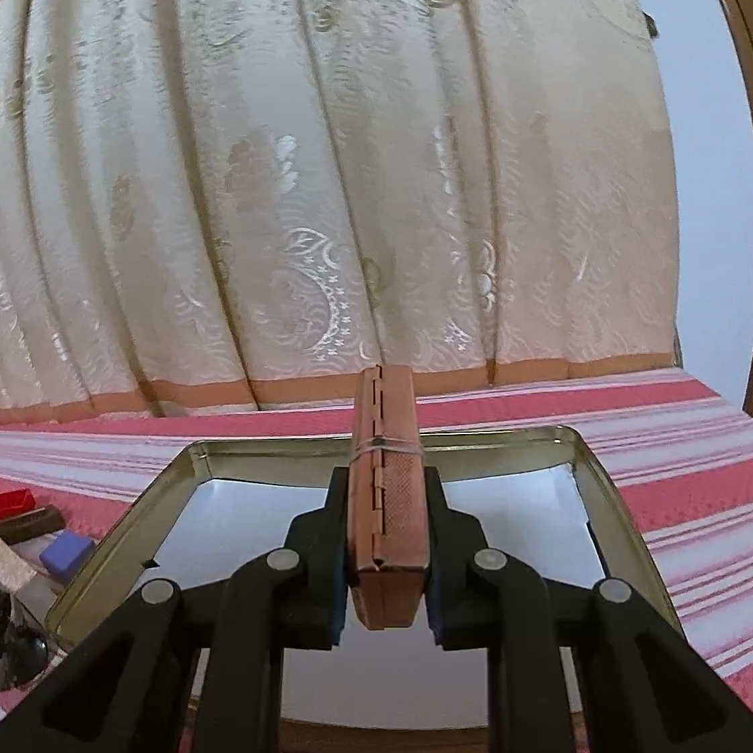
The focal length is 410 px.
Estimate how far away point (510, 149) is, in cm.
33.2
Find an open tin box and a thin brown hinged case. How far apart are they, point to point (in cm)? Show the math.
Open tin box: at (604, 480), depth ≈ 20.6 cm
Thin brown hinged case: at (385, 502), depth ≈ 9.0 cm
Gap across the image ≈ 13.0 cm
Depth gap = 20.6 - 9.0 = 11.6 cm
Total distance = sqrt(gap across the image^2 + depth gap^2) = sqrt(13.0^2 + 11.6^2) = 17.4 cm
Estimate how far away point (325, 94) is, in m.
0.348
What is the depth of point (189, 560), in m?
0.231
